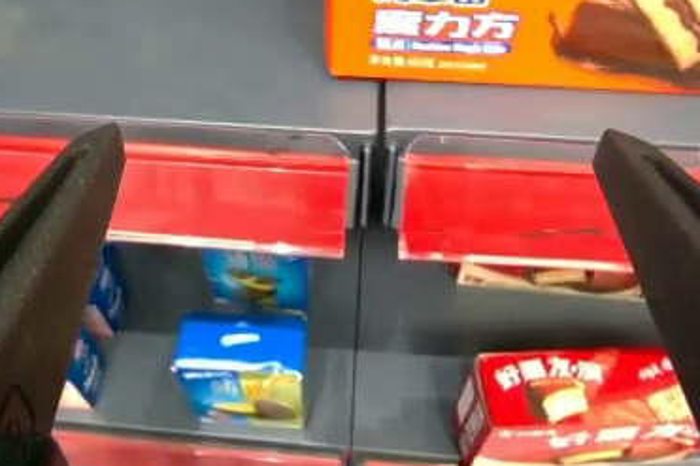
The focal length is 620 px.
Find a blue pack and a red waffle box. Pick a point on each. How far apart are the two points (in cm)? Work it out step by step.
Blue pack: pixel (240, 351), depth: about 47.3 cm
Red waffle box: pixel (559, 408), depth: about 45.9 cm
Gap in the image plane: about 24.3 cm
Depth gap = 47.3 - 45.9 = 1.4 cm
Total distance = sqrt(gap in the image plane^2 + depth gap^2) = sqrt(24.3^2 + 1.4^2) = 24.3 cm
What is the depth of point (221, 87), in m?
0.235
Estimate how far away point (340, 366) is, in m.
0.577
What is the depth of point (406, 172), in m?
0.212
